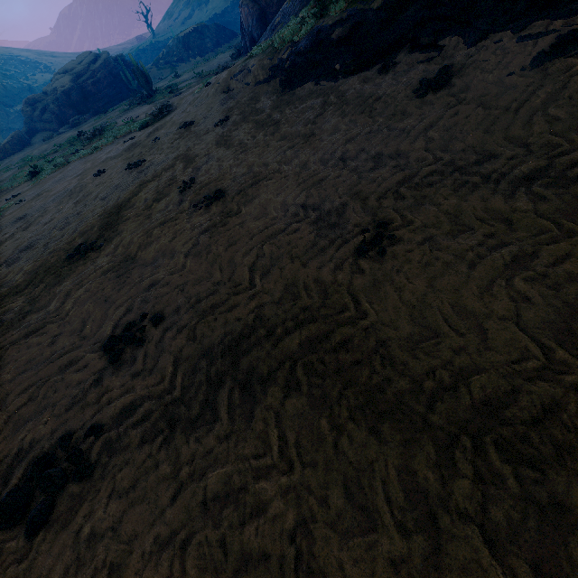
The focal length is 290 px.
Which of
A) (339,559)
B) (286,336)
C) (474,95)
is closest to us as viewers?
(339,559)

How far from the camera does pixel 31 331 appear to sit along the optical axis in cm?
441

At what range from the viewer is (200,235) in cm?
487

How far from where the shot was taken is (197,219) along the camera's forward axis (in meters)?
5.32

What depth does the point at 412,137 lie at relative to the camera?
4602mm

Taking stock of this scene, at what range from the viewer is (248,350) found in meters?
2.88

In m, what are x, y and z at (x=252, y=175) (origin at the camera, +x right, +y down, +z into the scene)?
(-0.75, -2.31, 5.89)

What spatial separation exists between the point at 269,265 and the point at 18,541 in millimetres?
3209

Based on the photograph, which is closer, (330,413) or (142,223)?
(330,413)

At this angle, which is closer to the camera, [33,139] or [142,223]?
[142,223]

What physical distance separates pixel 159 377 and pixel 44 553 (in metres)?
1.40

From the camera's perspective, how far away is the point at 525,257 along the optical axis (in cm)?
259

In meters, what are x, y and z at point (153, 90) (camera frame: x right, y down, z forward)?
(-12.08, -17.74, 25.86)

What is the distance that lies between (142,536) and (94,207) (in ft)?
27.4

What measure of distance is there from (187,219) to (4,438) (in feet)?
13.0

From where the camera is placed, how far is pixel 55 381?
11.3ft

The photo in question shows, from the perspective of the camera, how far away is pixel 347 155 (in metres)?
5.07

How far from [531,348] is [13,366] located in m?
5.70

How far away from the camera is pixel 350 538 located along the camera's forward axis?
1.69 m

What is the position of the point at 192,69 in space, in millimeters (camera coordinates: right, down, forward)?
(-10510, -23930, 31578)

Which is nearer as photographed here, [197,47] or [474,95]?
[474,95]

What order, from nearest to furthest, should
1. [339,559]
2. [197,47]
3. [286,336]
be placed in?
[339,559] → [286,336] → [197,47]

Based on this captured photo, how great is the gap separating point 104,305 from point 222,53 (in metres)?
41.1
